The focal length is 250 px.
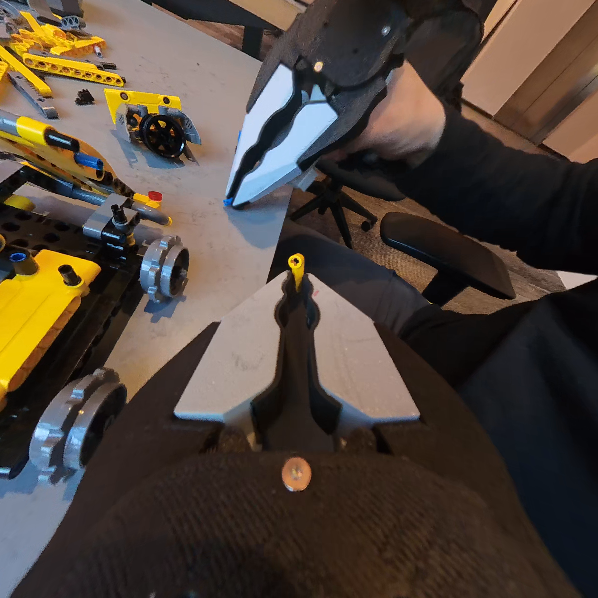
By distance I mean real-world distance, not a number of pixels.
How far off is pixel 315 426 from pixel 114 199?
203mm

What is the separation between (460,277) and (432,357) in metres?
0.199

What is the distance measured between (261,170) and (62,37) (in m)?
0.271

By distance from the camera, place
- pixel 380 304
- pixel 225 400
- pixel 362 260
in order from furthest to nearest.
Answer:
pixel 362 260
pixel 380 304
pixel 225 400

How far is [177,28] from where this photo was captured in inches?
15.15

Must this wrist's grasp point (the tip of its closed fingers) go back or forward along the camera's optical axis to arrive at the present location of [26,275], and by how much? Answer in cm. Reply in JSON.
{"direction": "back", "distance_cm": 5.2}

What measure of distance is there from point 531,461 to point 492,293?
12.00 inches

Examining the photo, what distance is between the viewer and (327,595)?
0.037 meters

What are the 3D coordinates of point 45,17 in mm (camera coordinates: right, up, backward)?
(-260, 288, -257)

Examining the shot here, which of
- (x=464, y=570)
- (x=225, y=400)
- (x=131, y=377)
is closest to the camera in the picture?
(x=464, y=570)

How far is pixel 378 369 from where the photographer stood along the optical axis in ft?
0.251

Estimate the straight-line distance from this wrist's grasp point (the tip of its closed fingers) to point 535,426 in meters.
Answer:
0.178

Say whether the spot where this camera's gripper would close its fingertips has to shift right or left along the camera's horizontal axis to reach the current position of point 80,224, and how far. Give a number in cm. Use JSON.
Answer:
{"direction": "left", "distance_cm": 14.2}

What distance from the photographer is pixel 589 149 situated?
3958 millimetres

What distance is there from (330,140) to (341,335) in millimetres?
148

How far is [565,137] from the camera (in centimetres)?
416.3

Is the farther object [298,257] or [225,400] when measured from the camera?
[298,257]

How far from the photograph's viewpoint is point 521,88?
4129mm

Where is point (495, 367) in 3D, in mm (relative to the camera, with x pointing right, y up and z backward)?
(150, -52, -191)

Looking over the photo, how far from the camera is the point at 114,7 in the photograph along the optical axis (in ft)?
1.147

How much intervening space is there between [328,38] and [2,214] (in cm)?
21.3

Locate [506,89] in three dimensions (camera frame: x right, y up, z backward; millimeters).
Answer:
(3431, 3456, -4140)

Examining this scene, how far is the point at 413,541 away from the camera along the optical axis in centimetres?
4.2

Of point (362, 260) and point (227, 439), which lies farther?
point (362, 260)

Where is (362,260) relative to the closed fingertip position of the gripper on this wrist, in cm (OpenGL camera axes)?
(9.8, 4.4, -23.5)

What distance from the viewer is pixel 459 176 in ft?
0.843

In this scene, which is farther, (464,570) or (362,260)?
(362,260)
